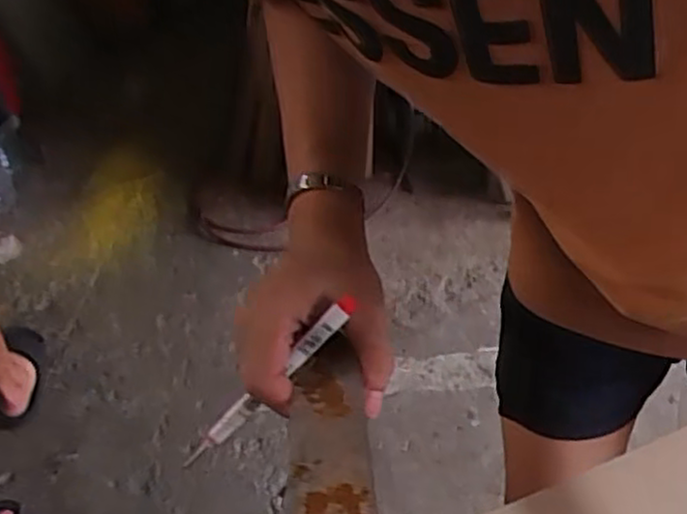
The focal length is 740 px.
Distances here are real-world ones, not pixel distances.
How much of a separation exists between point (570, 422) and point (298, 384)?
31.2 centimetres

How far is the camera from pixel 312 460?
329 millimetres

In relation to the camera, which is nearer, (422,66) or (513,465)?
(422,66)

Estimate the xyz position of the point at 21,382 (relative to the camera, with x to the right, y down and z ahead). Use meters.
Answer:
(-0.656, 0.262, 1.584)

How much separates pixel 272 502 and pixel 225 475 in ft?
0.384

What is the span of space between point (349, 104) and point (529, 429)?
1.034 feet

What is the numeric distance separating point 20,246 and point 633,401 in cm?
202.9

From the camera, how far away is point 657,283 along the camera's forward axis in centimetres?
32.9

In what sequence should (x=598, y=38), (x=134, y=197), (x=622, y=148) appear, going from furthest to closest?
(x=134, y=197), (x=622, y=148), (x=598, y=38)

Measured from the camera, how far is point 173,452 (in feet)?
4.871

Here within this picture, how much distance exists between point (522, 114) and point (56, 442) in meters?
1.500

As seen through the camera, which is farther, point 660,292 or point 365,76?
point 365,76

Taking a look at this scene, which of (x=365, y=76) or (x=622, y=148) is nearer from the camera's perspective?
(x=622, y=148)

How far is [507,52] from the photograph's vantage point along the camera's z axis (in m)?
0.268

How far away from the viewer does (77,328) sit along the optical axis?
188.0 centimetres

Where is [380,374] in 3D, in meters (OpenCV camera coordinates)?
(0.021, 0.064, 0.396)

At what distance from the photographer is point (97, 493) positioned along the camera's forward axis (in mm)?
1421

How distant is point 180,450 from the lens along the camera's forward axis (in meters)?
1.475

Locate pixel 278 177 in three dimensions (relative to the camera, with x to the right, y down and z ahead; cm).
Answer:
(-20.0, -24.9, 241.4)

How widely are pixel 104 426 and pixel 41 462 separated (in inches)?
5.55

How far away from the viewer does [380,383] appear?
0.397m

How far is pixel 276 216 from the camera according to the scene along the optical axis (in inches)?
89.52

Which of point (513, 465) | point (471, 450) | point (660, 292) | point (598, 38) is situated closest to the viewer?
point (598, 38)
